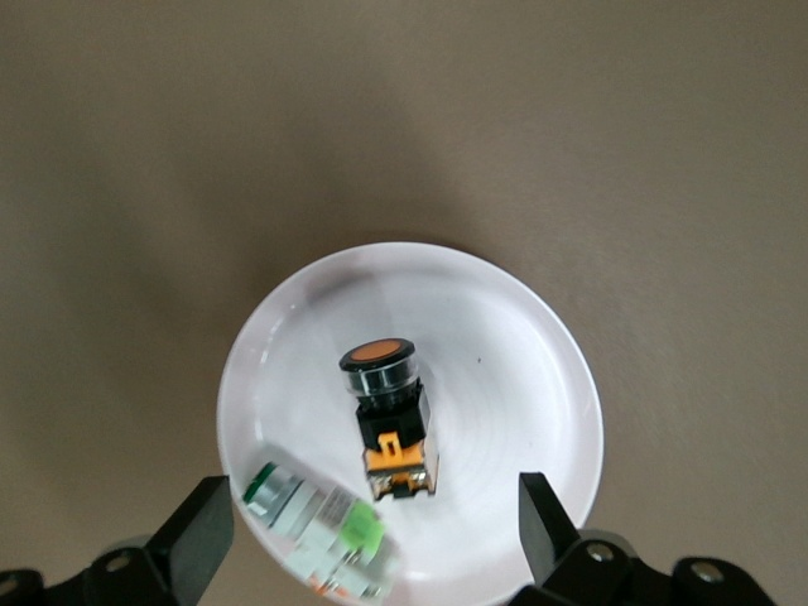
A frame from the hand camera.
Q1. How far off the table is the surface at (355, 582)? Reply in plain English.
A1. Measured up from the table, the surface at (355, 582) is at 3.5 centimetres.

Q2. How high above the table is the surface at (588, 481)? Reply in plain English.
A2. Relative to the table, the height of the surface at (588, 481) is 1.5 centimetres.

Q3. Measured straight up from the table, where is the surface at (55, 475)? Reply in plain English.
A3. Measured up from the table, the surface at (55, 475) is at 0.0 centimetres.

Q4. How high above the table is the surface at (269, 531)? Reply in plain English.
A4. The surface at (269, 531) is 2.4 centimetres above the table.

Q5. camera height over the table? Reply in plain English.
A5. The camera is 23.9 centimetres above the table.

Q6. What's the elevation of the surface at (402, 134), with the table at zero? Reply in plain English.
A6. The surface at (402, 134) is 0.0 centimetres above the table.

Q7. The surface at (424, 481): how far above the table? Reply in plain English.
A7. The surface at (424, 481) is 3.3 centimetres above the table.

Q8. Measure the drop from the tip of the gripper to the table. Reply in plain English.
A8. The tool tip's height over the table is 8.5 centimetres.

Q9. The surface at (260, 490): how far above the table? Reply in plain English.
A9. Relative to the table, the height of the surface at (260, 490) is 2.7 centimetres.

